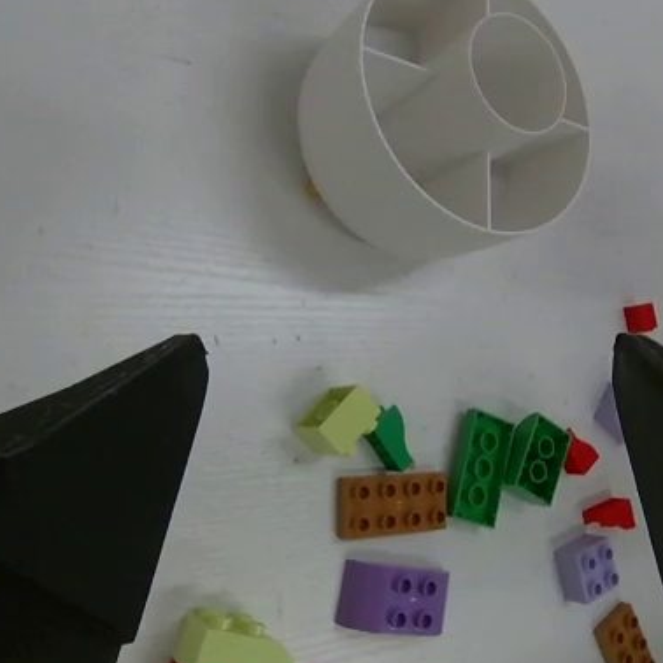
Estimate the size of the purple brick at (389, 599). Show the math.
Actual size ≈ 5.7 cm
Edges: (340, 593), (444, 606)
Size in the image = √((444 - 340)² + (606 - 593)²) = 105 px
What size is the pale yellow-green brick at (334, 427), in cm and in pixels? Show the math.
Actual size ≈ 4.1 cm
Edges: (313, 451), (367, 392)
Size in the image = √((367 - 313)² + (451 - 392)²) = 80 px
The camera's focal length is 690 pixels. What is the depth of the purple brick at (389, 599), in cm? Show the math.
Distance from the camera = focal length · actual size / size in the image = 690 · 5.7 / 105 = 37.5 cm
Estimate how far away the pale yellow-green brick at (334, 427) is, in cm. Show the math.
Distance from the camera = focal length · actual size / size in the image = 690 · 4.1 / 80 = 35.4 cm
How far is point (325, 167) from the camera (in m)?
0.347
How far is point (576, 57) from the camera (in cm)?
54.4
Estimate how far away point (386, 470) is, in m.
0.380
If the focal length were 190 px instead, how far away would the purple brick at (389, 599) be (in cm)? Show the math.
Distance from the camera = focal length · actual size / size in the image = 190 · 5.7 / 105 = 10.3 cm
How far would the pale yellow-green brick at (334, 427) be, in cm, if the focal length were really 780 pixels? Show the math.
Distance from the camera = focal length · actual size / size in the image = 780 · 4.1 / 80 = 40.0 cm
